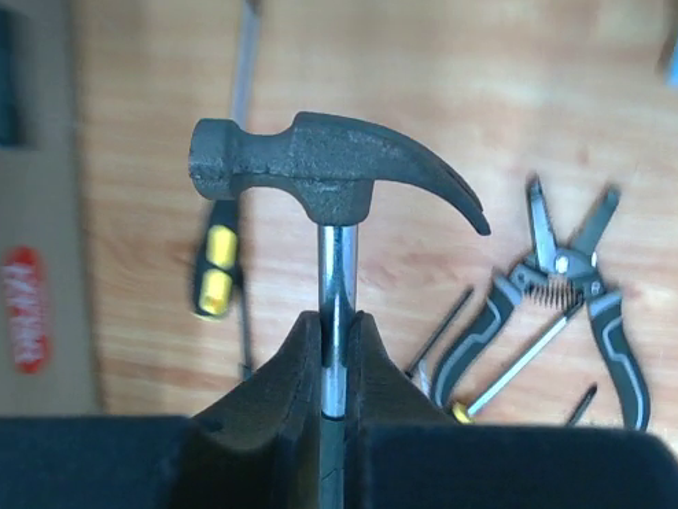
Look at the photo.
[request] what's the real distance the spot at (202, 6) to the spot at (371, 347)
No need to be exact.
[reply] Best guess: 27cm.
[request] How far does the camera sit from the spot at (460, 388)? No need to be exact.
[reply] Estimated at 34cm.
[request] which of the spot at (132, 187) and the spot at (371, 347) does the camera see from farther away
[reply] The spot at (132, 187) is farther.
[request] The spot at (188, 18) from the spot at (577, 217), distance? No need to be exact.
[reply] Just about 25cm.
